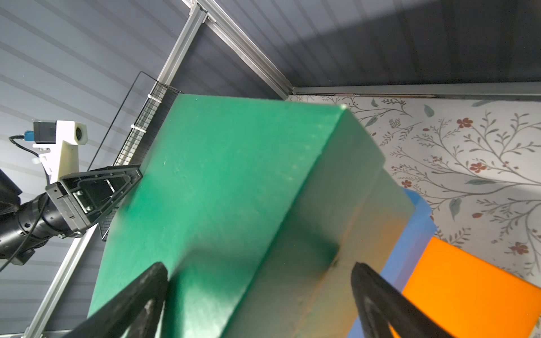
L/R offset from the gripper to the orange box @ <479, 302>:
0.196 m to the right
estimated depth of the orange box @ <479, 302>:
0.171 m
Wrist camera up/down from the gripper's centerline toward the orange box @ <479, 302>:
down
